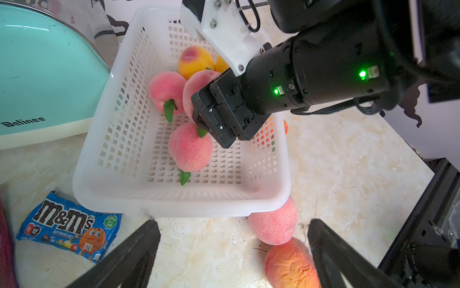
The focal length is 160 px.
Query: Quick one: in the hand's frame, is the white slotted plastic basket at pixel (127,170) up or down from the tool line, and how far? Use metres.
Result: Down by 0.063 metres
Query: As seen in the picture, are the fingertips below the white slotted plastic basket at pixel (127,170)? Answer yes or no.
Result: Yes
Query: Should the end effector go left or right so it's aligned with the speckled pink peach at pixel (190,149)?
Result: Left
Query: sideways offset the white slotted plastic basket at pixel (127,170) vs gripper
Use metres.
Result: Left by 0.159 metres
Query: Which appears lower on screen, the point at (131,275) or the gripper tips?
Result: The point at (131,275)
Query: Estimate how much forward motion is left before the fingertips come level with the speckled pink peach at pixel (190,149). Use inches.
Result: Approximately 5.8 inches
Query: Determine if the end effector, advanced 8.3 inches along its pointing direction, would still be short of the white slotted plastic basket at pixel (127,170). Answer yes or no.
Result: No
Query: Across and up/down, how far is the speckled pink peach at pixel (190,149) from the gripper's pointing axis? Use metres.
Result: Left by 0.061 metres and down by 0.035 metres
